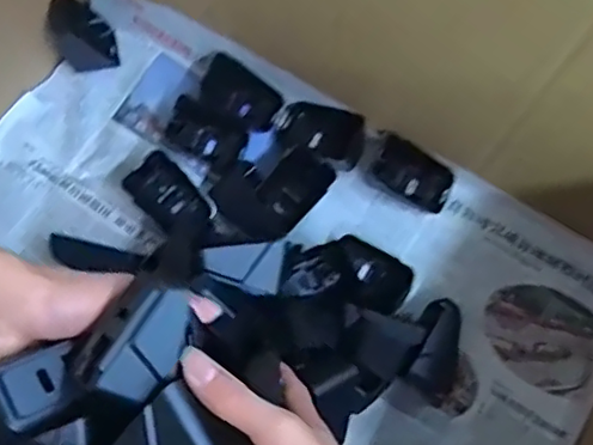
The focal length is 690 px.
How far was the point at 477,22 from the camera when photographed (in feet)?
1.315

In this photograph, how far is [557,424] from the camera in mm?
520

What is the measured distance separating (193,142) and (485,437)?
0.323 m

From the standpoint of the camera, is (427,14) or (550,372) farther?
(550,372)

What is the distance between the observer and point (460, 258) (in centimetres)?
56.2

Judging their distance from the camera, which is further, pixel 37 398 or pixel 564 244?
pixel 564 244

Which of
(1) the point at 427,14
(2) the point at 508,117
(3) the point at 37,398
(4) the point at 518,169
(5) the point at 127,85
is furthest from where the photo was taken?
(5) the point at 127,85

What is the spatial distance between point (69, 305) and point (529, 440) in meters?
0.350

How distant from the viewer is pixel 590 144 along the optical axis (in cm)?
44.8

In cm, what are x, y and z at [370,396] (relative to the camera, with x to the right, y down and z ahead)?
(5.3, 12.5, 49.6)

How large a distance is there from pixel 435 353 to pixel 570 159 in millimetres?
164

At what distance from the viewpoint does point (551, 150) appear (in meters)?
0.473

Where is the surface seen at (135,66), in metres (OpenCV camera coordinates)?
(-0.138, -0.133, 0.588)

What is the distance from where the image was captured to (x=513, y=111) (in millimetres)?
456

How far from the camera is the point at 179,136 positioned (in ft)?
1.822

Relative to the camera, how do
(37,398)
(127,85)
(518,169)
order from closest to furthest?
(37,398), (518,169), (127,85)

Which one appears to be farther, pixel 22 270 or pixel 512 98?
pixel 512 98

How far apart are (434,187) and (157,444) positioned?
0.326 metres

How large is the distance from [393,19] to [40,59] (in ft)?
1.002

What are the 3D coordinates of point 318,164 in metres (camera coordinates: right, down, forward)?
(0.018, -0.046, 0.551)

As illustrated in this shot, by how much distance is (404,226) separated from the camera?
1.866 feet

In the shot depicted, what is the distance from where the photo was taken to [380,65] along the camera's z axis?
47.8 centimetres

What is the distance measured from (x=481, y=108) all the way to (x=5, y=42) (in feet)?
1.178
